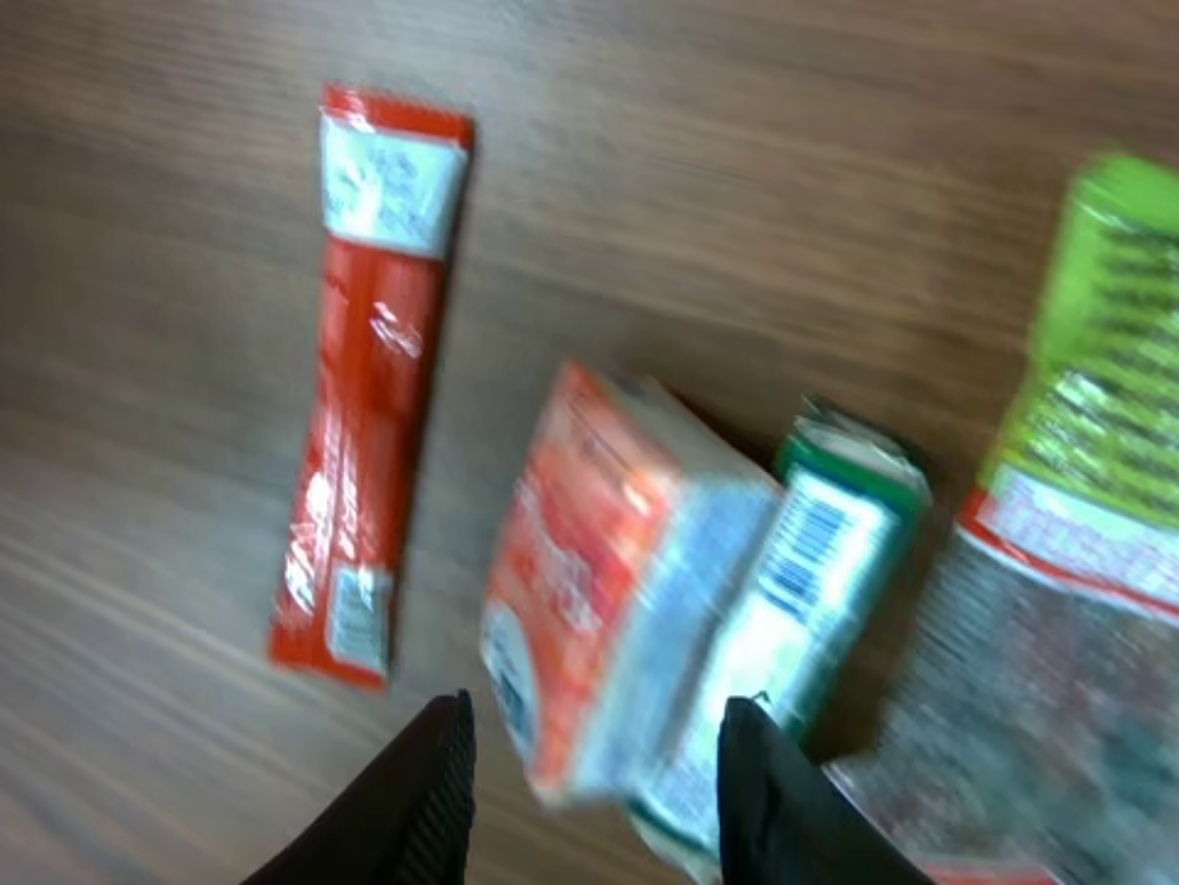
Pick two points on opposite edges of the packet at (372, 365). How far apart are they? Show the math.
Real span ~ 15.3 cm
Edge pixels: (342, 676), (399, 101)
Span in pixels = sqrt((399 - 342)**2 + (676 - 101)**2) = 578 px
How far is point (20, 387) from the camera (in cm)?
24.8
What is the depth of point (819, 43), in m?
0.156
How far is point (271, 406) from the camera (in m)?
0.218
